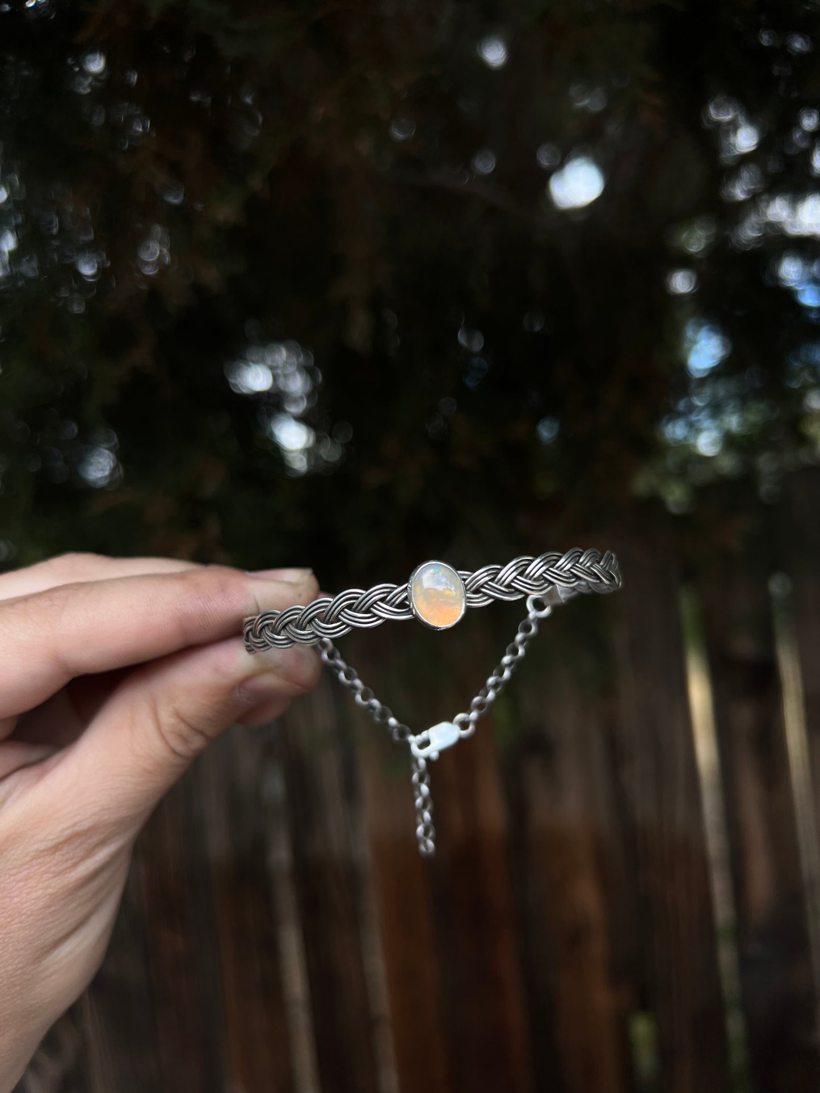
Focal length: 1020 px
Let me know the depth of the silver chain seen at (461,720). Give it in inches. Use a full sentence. The silver chain seen at (461,720) is at a depth of 6.8 in.
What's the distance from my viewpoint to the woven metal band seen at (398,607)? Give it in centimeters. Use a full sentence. The range from the camera to the woven metal band seen at (398,607) is 15.4 cm.
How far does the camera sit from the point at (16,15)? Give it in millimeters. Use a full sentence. The point at (16,15) sits 166 mm from the camera.
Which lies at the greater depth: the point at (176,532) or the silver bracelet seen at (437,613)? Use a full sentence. Of the two, the point at (176,532) and the silver bracelet seen at (437,613), the farther is the point at (176,532).
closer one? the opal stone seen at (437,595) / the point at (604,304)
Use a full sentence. Between the opal stone seen at (437,595) and the point at (604,304), the one more in the foreground is the opal stone seen at (437,595).
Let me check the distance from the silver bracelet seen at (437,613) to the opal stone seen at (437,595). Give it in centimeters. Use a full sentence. The actual distance between the silver bracelet seen at (437,613) and the opal stone seen at (437,595) is close to 0.3 cm.
